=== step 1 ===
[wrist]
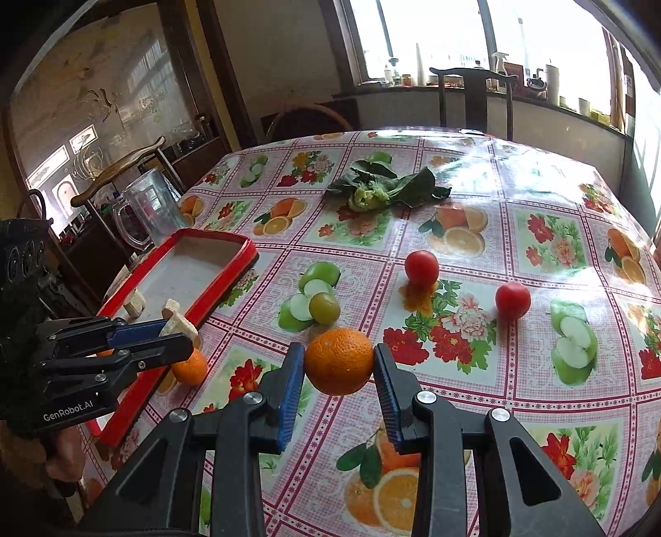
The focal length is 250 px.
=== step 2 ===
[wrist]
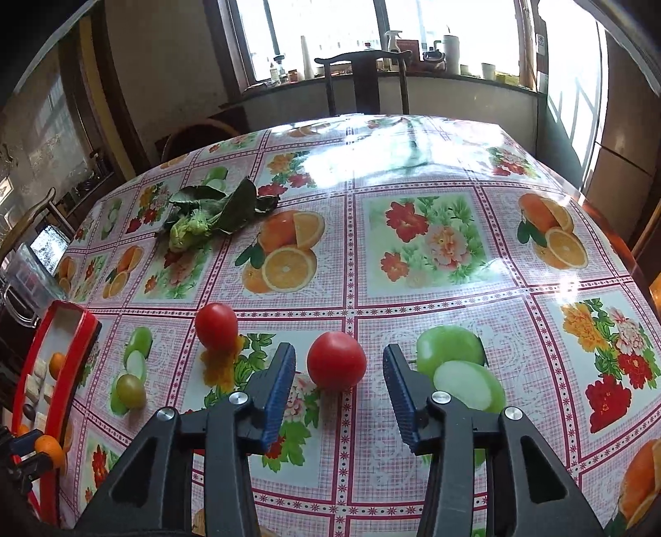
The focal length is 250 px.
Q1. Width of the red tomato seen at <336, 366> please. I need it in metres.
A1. 0.031 m

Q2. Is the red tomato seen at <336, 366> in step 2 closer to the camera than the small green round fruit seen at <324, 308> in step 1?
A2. yes

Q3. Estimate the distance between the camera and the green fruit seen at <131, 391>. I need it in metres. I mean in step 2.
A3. 0.124 m

